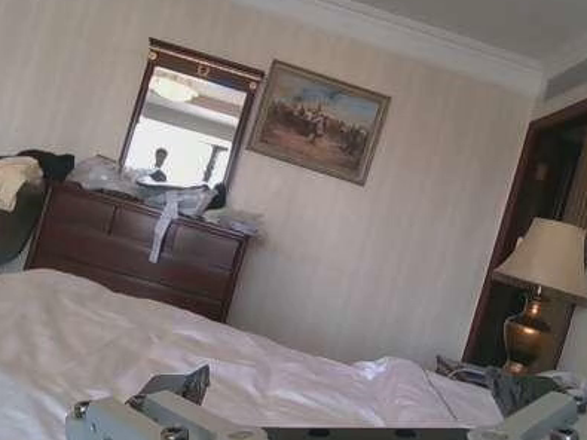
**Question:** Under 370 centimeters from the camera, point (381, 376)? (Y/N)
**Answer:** Y

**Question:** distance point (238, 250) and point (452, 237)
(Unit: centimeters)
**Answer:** 148.5 centimeters

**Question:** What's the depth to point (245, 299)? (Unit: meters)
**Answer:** 3.832 meters

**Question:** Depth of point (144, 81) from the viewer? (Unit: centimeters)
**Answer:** 377.7 centimeters

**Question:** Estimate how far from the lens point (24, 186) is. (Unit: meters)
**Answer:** 3.085 meters

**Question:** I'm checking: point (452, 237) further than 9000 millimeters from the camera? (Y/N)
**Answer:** N

